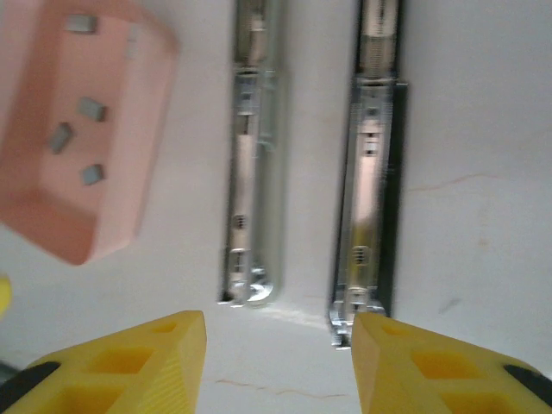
Distance of the pink tray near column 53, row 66 from the lens?

About 11.1 inches

Is the pink tray on the left or right of the gripper as seen in the photo?

Left

The pink tray: how far above or below the gripper axis, as the wrist camera sees it?

Up by 2.0 inches

